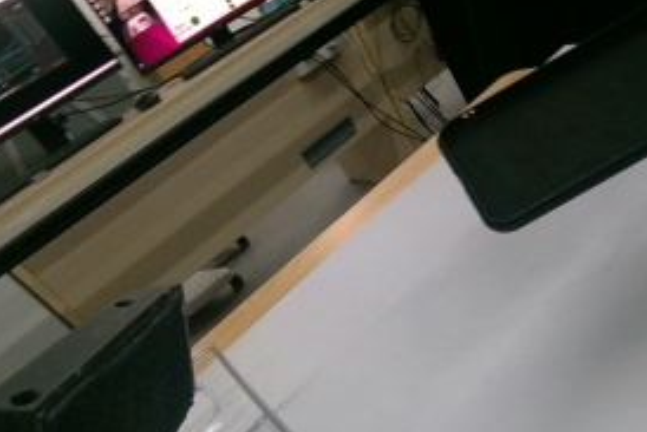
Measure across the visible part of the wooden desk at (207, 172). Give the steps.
Actual span ≈ 42.1 cm
Edges: (160, 104), (247, 228)
Span in pixels = √((247 − 160)² + (228 − 104)²) = 151 px
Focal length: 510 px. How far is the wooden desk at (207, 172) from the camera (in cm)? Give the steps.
Depth = focal length × actual span ÷ span in pixels = 510 × 42.1 ÷ 151 = 142.2 cm
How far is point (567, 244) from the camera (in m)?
0.365
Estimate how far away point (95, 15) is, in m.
1.539
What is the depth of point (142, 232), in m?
1.400
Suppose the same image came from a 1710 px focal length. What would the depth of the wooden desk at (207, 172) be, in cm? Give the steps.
Depth = focal length × actual span ÷ span in pixels = 1710 × 42.1 ÷ 151 = 476.8 cm
